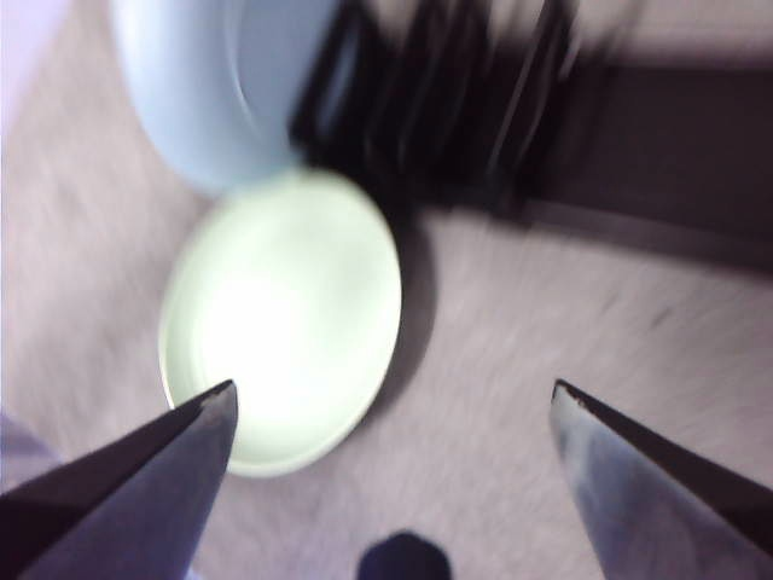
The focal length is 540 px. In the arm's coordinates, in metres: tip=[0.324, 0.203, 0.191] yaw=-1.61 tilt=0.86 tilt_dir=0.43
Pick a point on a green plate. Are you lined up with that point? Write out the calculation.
Green plate: at (284, 317)
Spot straight below the gripper: (552, 453)
Error right in the picture ≈ -0.179 m
Error up in the picture ≈ 0.097 m
Picture right, in the arm's axes = (cos(yaw), sin(yaw)) = (cos(-1.61), sin(-1.61)) = (-0.039, -0.999)
Picture up, in the arm's axes = (-sin(yaw), cos(yaw)) = (0.999, -0.039)
Move = error right × picture right + error up × picture up = -0.179 × (-0.039, -0.999) + 0.097 × (0.999, -0.039) = (0.104, 0.175) m
Goal = tip + move = (0.324, 0.203) + (0.104, 0.175) = (0.428, 0.378) m
Distance to move = √(0.104² + 0.175²) = 0.204 m
Lined up (within 0.02 m)? 0.204 ≥ 0.02, so no
